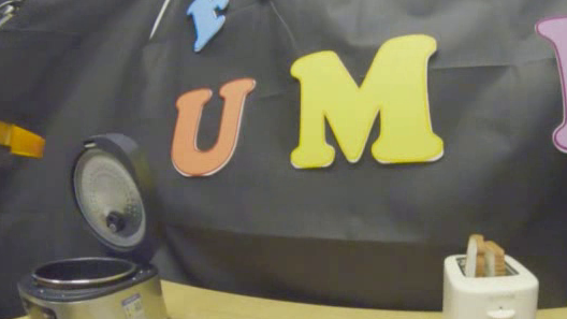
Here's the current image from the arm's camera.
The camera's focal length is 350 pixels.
Question: Depth to the surface at (x=524, y=23), please. Answer in m.
Answer: 0.51 m.

Question: How far does the camera sit from the surface at (x=107, y=119)? Answer in m.
Answer: 1.16 m.

Question: Looking at this photo, what's the depth of the surface at (x=161, y=52)? Answer in m.
Answer: 1.06 m.

